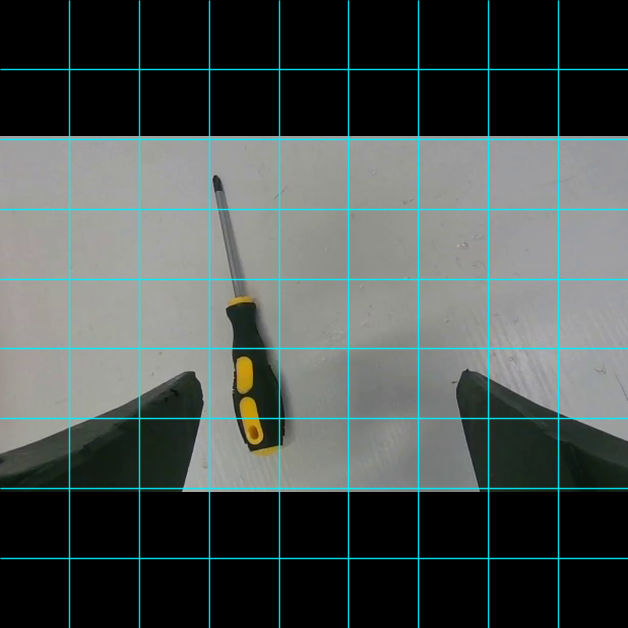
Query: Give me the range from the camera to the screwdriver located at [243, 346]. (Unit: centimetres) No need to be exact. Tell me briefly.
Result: Maybe 29 centimetres.
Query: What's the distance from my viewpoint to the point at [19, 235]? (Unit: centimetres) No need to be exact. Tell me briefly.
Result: Depth: 39 centimetres.
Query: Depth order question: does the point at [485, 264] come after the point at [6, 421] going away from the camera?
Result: No
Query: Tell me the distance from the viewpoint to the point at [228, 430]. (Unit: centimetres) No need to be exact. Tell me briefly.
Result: I'd estimate 30 centimetres.
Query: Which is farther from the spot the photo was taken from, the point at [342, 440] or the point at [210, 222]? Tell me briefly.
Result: The point at [210, 222].
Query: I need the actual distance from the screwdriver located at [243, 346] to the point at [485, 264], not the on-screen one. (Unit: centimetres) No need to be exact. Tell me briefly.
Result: Just about 16 centimetres.
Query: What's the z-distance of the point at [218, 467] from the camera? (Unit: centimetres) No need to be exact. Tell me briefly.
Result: About 30 centimetres.
